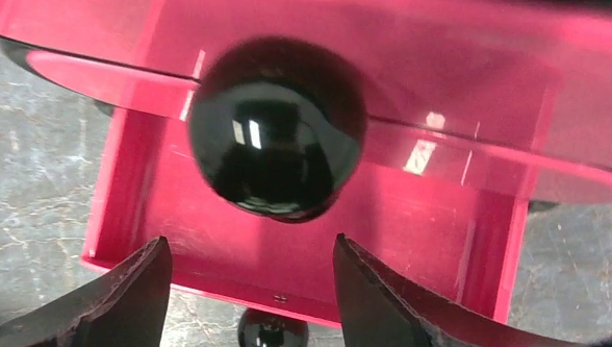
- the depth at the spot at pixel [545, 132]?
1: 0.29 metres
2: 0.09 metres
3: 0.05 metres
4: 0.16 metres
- 2: 0.09 metres
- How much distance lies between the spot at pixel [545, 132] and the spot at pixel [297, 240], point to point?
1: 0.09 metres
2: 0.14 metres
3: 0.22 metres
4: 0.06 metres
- 2: 0.14 metres
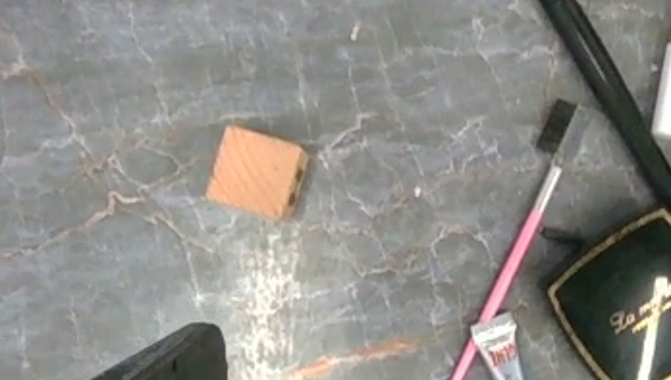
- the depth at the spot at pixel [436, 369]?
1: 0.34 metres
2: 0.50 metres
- 1: 0.34 metres
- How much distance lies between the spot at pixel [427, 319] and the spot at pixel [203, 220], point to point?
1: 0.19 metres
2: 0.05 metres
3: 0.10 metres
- 3: 0.10 metres
